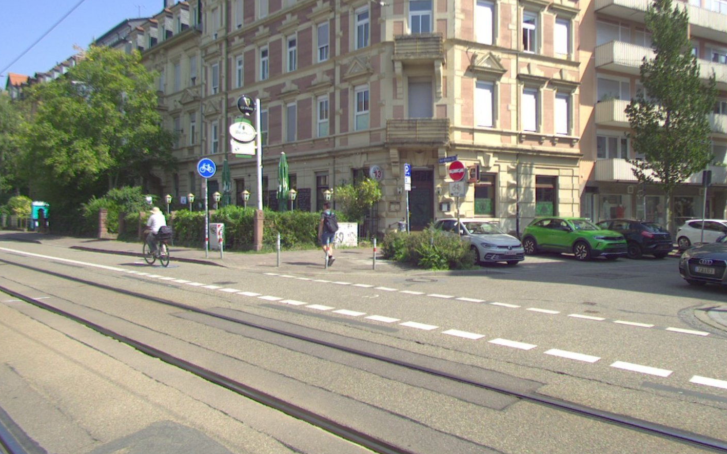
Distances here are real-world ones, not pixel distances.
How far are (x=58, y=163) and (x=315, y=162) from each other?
15.3 metres

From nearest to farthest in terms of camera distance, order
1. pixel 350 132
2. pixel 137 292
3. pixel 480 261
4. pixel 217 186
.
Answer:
pixel 137 292 < pixel 480 261 < pixel 350 132 < pixel 217 186

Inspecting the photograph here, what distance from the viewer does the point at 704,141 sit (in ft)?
65.0

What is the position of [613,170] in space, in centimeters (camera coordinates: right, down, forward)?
(1208, -261, 2391)

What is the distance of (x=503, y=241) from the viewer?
15360 millimetres

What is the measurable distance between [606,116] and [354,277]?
17.6 m

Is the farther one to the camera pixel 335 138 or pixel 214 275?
pixel 335 138

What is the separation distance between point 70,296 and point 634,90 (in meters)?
26.7

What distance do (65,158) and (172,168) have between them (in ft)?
21.2

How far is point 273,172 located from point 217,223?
882cm

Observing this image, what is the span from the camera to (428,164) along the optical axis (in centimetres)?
2175

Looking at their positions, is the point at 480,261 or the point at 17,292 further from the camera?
the point at 480,261

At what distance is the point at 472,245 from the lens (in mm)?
14440

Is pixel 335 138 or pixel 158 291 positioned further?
pixel 335 138

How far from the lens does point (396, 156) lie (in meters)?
21.2

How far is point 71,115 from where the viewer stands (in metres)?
30.0

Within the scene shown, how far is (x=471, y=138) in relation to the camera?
21836mm

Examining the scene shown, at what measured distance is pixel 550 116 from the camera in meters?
23.8

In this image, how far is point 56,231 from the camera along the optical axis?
36.5 metres

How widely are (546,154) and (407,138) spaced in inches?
283

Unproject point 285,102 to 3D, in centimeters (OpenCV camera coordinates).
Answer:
(-414, -652, 2755)

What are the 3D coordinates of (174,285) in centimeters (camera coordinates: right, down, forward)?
(-400, 120, 1128)

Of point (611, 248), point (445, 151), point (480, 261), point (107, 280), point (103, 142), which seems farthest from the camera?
point (103, 142)
